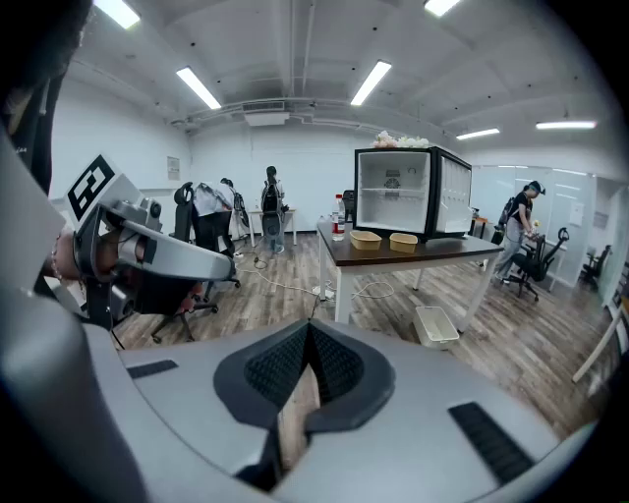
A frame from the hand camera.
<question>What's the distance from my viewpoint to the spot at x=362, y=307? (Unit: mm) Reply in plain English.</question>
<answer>The depth of the spot at x=362, y=307 is 1352 millimetres.</answer>
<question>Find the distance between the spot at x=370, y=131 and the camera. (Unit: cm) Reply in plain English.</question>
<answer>The range from the camera to the spot at x=370, y=131 is 321.6 centimetres.</answer>
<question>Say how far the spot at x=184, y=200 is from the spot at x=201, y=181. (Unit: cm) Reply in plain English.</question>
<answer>Measured point to point, the spot at x=184, y=200 and the spot at x=201, y=181 are 348.3 centimetres apart.</answer>
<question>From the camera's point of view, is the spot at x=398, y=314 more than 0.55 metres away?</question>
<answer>yes</answer>
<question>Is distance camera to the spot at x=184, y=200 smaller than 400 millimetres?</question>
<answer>no</answer>
